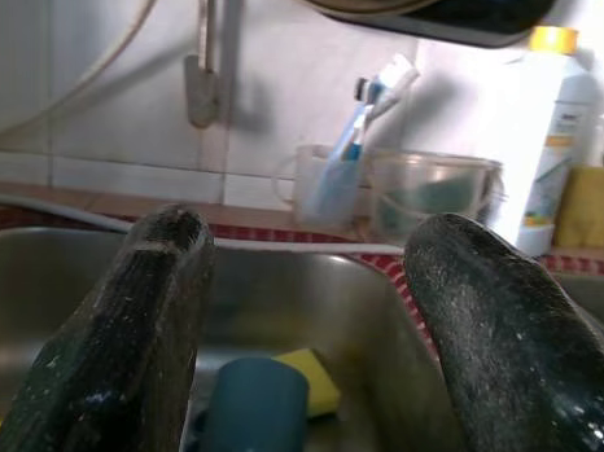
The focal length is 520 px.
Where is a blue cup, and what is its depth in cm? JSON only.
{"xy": [254, 430], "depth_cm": 38.1}
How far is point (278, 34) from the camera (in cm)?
53.1
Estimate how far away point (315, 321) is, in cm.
52.0
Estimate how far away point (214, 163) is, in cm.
56.7
